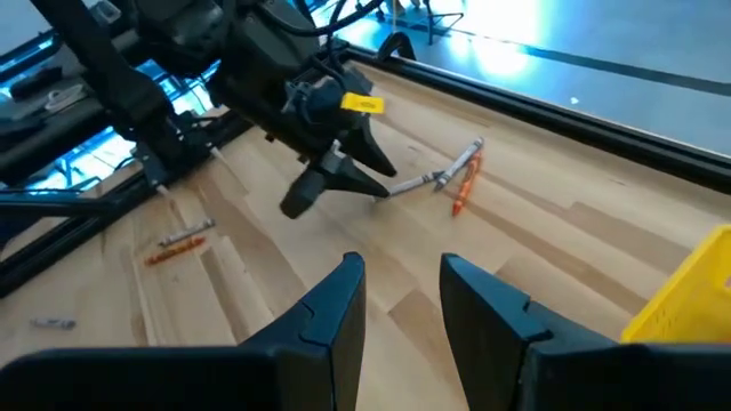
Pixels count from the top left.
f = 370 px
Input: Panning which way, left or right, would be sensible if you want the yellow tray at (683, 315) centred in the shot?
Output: right
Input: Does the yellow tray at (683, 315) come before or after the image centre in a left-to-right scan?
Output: after
